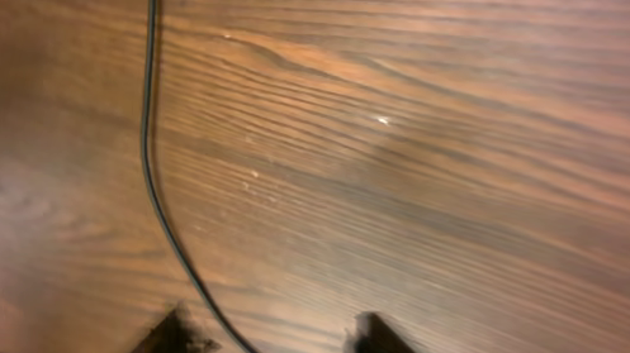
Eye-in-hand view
| the point at 403,270 camera range | 24.7 cm. |
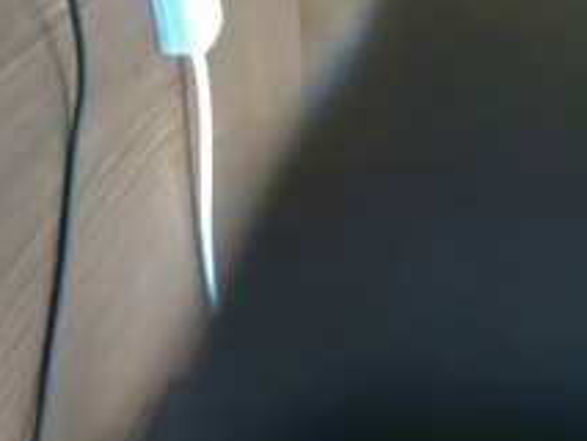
| the point at 180,48 camera range | 61.4 cm. |
